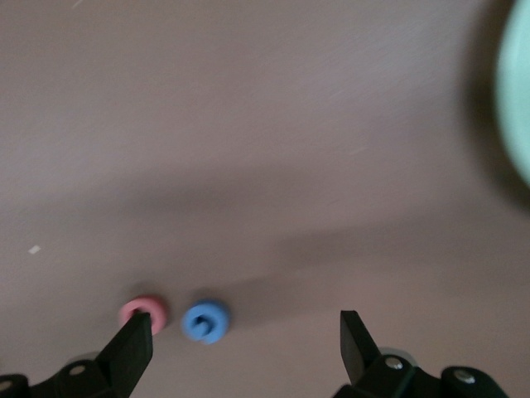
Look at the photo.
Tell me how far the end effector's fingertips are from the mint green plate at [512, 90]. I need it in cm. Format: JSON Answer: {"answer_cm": 20.6}
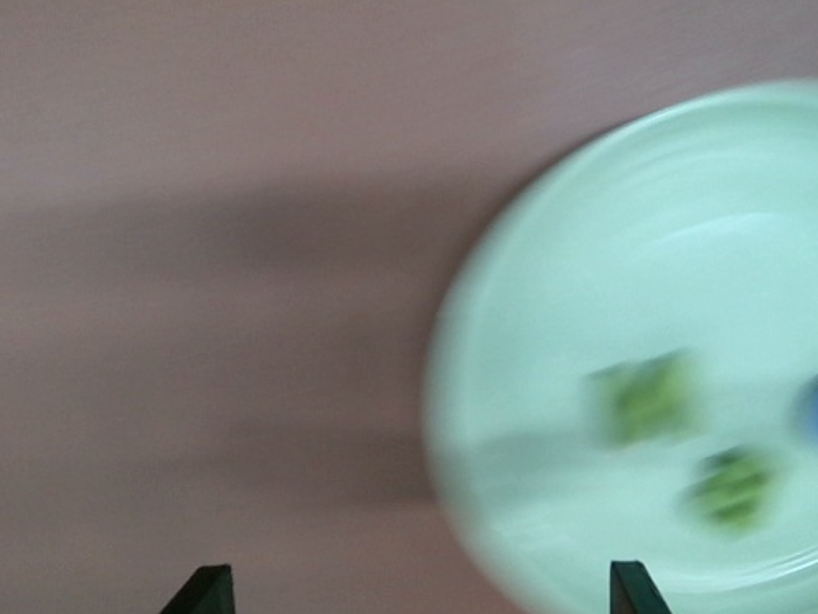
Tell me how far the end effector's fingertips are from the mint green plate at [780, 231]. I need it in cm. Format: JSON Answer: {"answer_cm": 15.5}
